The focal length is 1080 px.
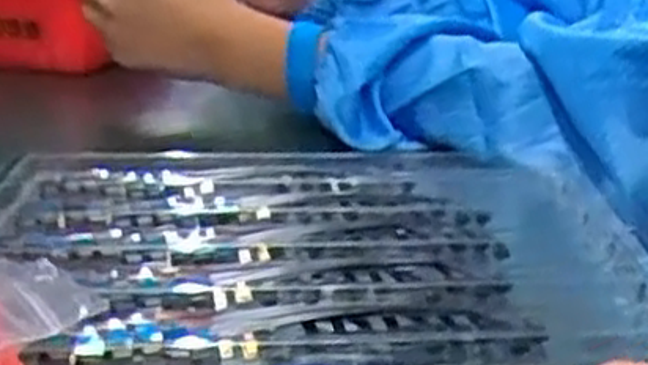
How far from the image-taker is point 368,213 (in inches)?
18.10

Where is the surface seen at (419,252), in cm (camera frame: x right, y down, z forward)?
(3.7, 2.7, 41.6)

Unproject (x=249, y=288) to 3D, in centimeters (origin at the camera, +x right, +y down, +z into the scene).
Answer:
(-2.6, 3.8, 38.3)

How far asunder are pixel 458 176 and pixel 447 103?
6.3cm

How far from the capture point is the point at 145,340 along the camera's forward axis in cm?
34.3

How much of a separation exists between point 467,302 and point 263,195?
0.139 meters

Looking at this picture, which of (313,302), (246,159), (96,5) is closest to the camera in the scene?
(313,302)

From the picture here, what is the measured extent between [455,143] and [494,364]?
9.94 inches

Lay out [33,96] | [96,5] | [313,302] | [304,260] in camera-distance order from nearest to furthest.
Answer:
[313,302] → [304,260] → [96,5] → [33,96]

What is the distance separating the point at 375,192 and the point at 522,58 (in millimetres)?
130

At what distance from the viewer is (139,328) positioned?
35.4 centimetres

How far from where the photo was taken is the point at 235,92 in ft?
2.360

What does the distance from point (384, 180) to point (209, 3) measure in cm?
24.8

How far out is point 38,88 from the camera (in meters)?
0.831

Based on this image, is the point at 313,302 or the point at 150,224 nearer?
the point at 313,302

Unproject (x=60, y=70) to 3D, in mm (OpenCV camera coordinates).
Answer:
(-190, -81, 806)

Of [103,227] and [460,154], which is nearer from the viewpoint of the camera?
[103,227]

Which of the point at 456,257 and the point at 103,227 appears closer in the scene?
the point at 456,257

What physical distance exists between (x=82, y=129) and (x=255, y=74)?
18.2cm

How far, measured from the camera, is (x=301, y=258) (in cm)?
40.9

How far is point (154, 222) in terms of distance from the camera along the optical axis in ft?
1.501

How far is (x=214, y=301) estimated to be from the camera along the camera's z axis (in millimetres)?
373

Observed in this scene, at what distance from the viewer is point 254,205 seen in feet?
1.544
